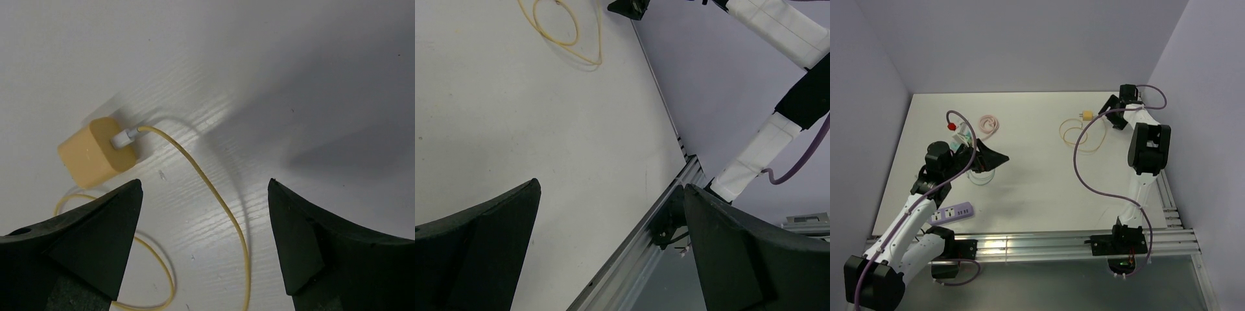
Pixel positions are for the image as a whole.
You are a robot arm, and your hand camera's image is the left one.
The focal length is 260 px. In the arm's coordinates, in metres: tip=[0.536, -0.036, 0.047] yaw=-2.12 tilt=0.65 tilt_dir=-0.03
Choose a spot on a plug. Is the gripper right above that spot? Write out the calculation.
Plug: pixel (97, 152)
Going straight down, the gripper lands at: (221, 167)
Gap right in the picture ≈ -0.078 m
Gap up in the picture ≈ 0.011 m
Picture right, in the arm's axes = (cos(yaw), sin(yaw)) = (cos(-2.12), sin(-2.12)) = (-0.522, -0.853)
Picture up, in the arm's axes = (-sin(yaw), cos(yaw)) = (0.853, -0.522)
Move = gap right * picture right + gap up * picture up = -0.078 * (-0.522, -0.853) + 0.011 * (0.853, -0.522) = (0.050, 0.061) m
New position = tip + move = (0.536, -0.036) + (0.050, 0.061) = (0.586, 0.025) m
Distance to move = sqrt(0.050^2 + 0.061^2) = 0.079 m
Lined up (within 0.02 m)? 0.079 >= 0.02, so no
